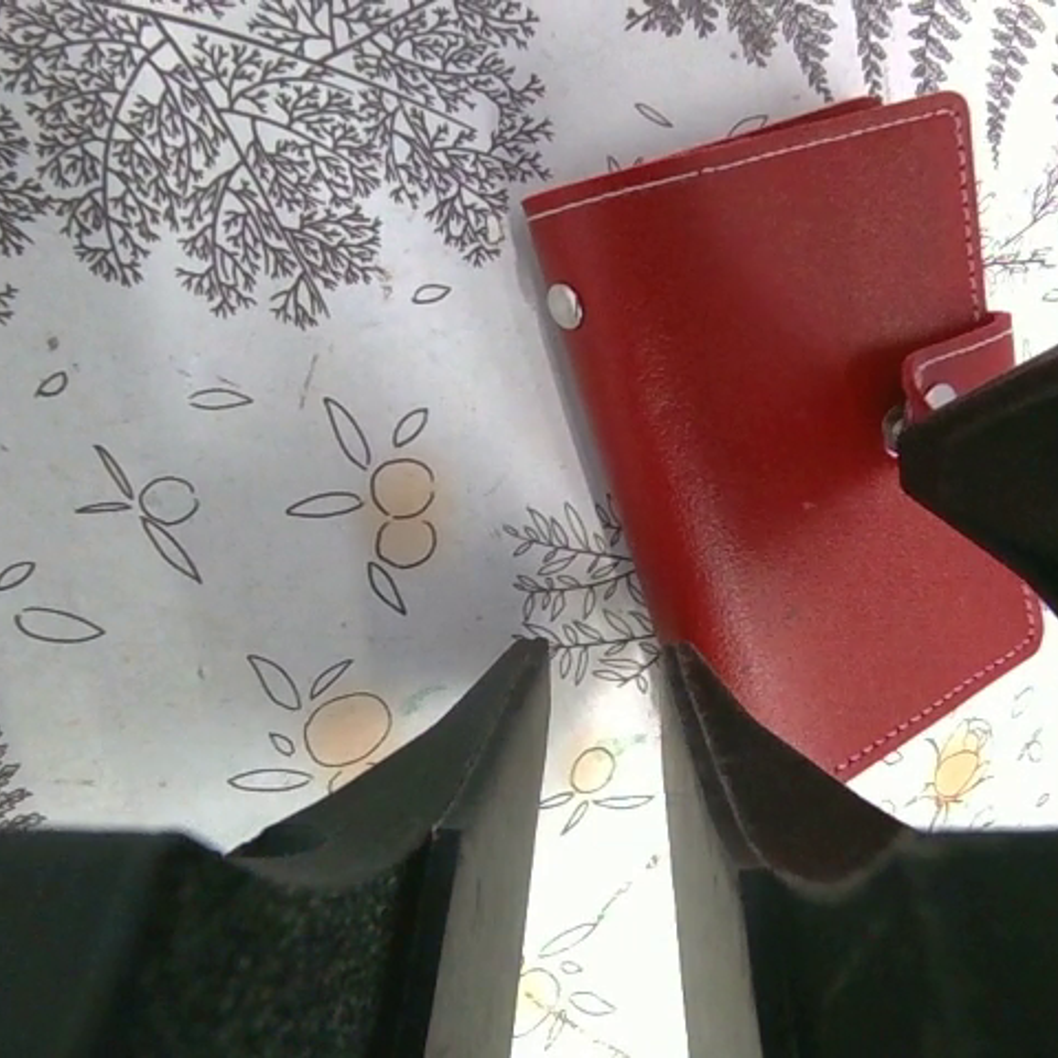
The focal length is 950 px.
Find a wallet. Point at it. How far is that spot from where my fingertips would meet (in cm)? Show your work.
Where the fingertips would meet: at (605, 659), depth ≈ 14.9 cm
Wallet: at (761, 263), depth ≈ 14.2 cm
Ahead = object depth − fingertip depth = 14.2 − 14.9 = -0.7 cm
Right of the fingertips ≈ 2.3 cm
Down from the fingertips ≈ -6.0 cm
Distance = √(ahead² + right² + down²) = √((-0.7)² + 2.3² + (-6.0)²) = 6.5 cm
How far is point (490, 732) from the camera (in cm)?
10.2
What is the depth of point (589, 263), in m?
0.133
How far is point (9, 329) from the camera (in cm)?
11.4
